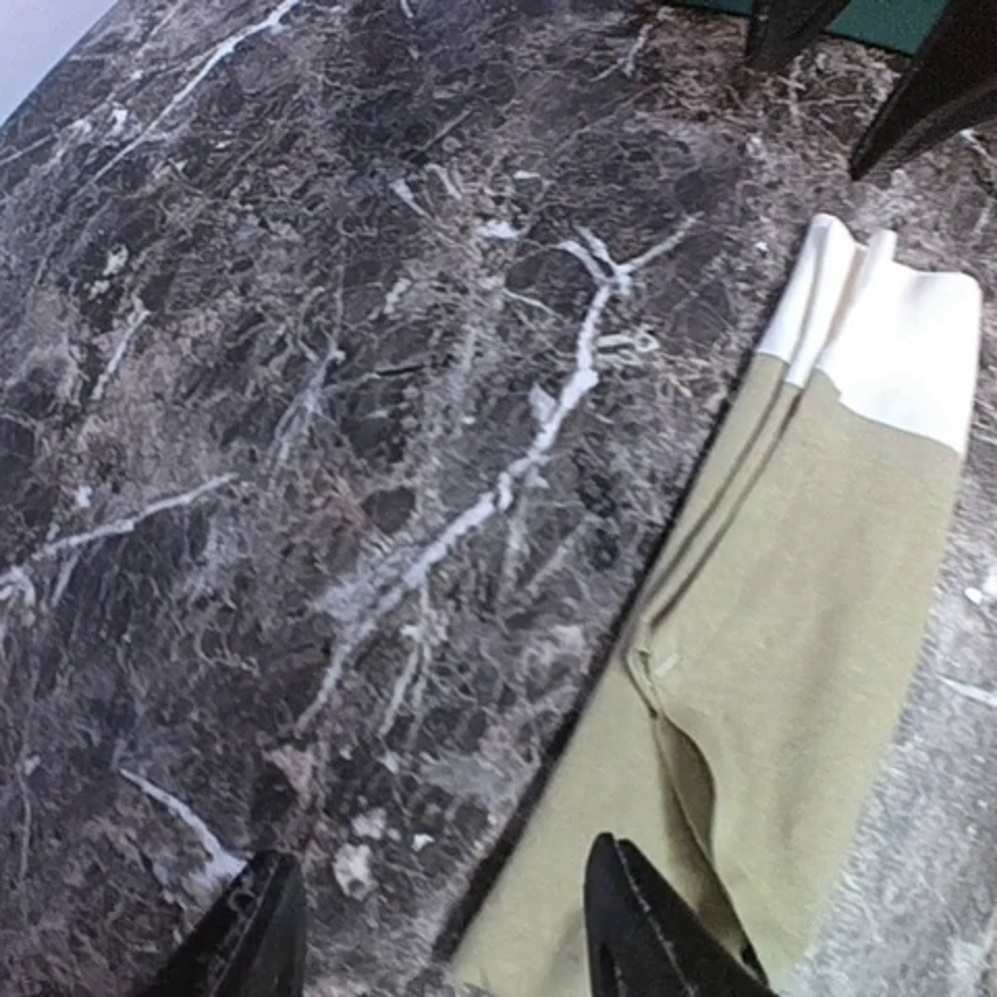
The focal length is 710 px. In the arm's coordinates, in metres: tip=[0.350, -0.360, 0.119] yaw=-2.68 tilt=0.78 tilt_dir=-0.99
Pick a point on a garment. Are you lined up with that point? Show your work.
Garment: pixel (734, 732)
Going straight down, the gripper lands at: (488, 815)
Offset right in the image ≈ 0.070 m
Offset up in the image ≈ 0.020 m
Image right, in the arm's axes = (cos(yaw), sin(yaw)) = (cos(-2.68), sin(-2.68)) = (-0.895, -0.445)
Image up, in the arm's axes = (-sin(yaw), cos(yaw)) = (0.445, -0.895)
Move = offset right × image right + offset up × image up = 0.070 × (-0.895, -0.445) + 0.020 × (0.445, -0.895) = (-0.054, -0.049) m
Goal = tip + move = (0.350, -0.360) + (-0.054, -0.049) = (0.296, -0.409) m
Distance to move = √((-0.054)² + (-0.049)²) = 0.073 m
Lined up (within 0.02 m)? 0.073 ≥ 0.02, so no
